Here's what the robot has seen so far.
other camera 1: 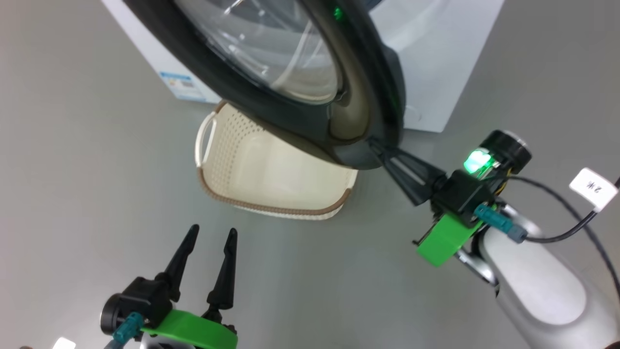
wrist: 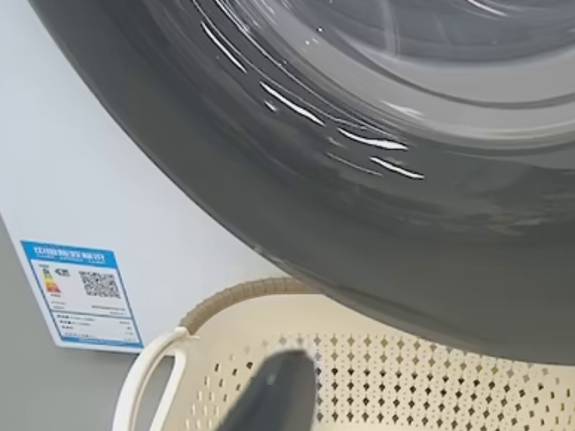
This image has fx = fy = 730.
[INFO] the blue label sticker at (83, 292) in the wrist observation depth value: 60 cm
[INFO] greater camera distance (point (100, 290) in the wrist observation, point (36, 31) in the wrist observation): point (100, 290) in the wrist observation
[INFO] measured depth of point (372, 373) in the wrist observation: 55 cm
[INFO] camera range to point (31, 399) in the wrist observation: 62 cm
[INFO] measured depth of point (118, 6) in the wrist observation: 40 cm
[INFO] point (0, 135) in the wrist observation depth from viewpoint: 51 cm
